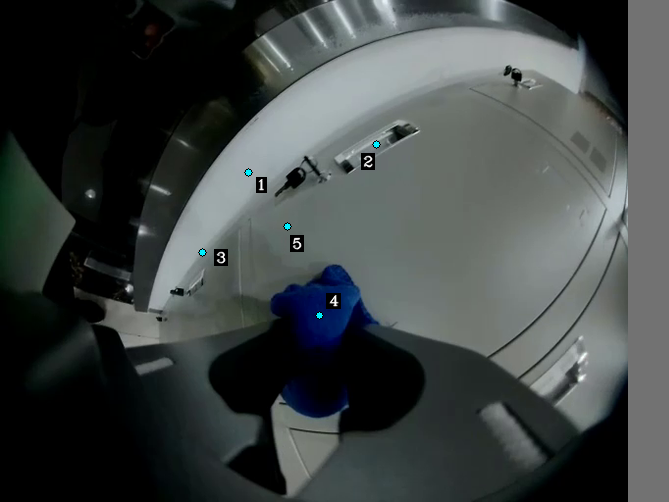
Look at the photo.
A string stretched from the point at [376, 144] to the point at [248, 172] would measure 8.5 inches.
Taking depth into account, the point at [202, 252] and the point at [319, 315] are 16.4 inches apart.
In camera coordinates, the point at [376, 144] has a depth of 5.9 inches.
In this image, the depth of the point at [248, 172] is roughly 9.5 inches.
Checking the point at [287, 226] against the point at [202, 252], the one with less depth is the point at [287, 226].
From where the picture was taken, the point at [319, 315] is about 3.3 inches away.
